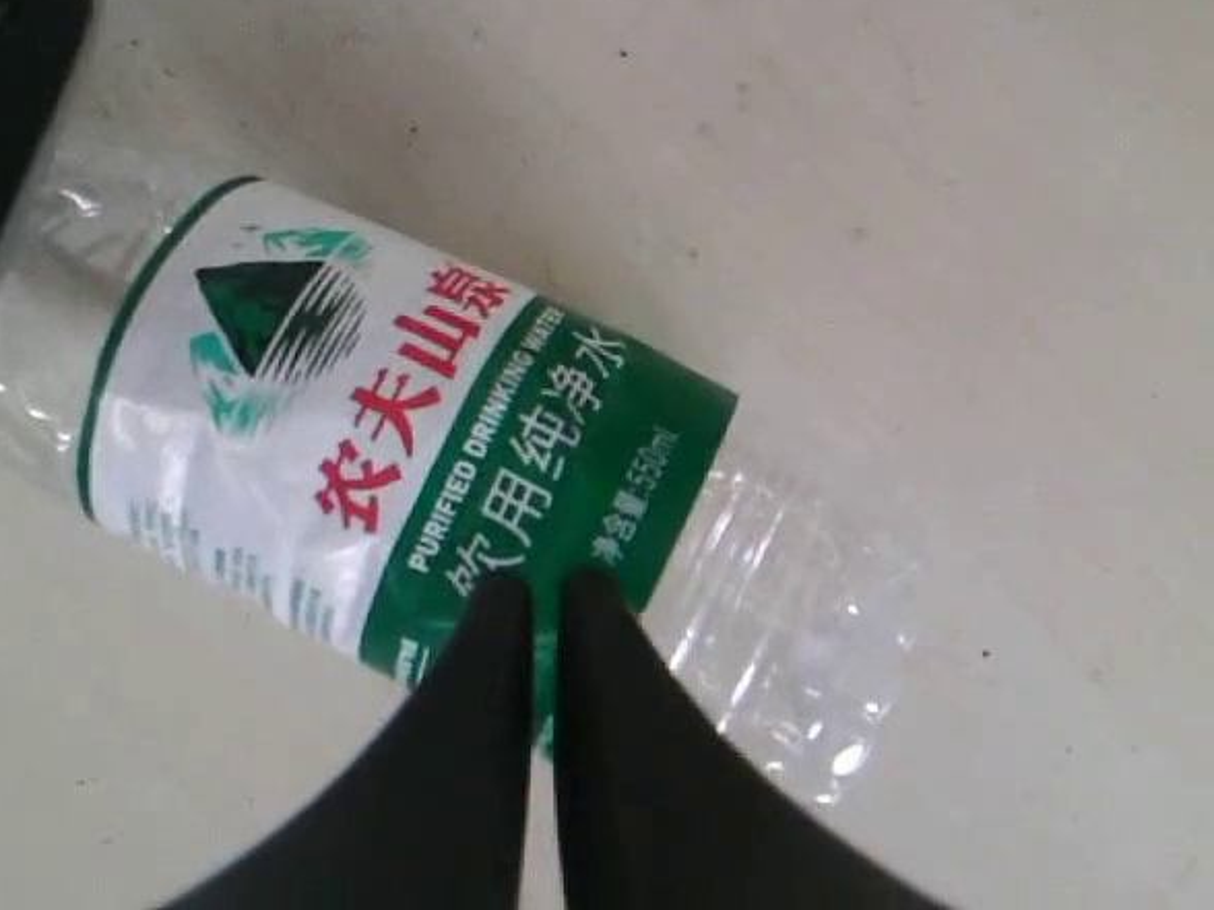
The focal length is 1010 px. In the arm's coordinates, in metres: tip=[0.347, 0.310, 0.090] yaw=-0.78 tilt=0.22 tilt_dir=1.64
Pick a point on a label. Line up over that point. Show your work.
Label: pixel (391, 465)
Where the gripper would land: (585, 522)
Gap right in the picture ≈ -0.032 m
Gap up in the picture ≈ 0.007 m
Picture right, in the arm's axes = (cos(yaw), sin(yaw)) = (cos(-0.78), sin(-0.78)) = (0.711, -0.703)
Picture up, in the arm's axes = (-sin(yaw), cos(yaw)) = (0.703, 0.711)
Move = gap right * picture right + gap up * picture up = -0.032 * (0.711, -0.703) + 0.007 * (0.703, 0.711) = (-0.018, 0.027) m
Goal = tip + move = (0.347, 0.310) + (-0.018, 0.027) = (0.329, 0.337) m
Length of the move = sqrt((-0.018)^2 + 0.027^2) = 0.032 m
Already lined up (within 0.02 m)? 0.032 >= 0.02, so no
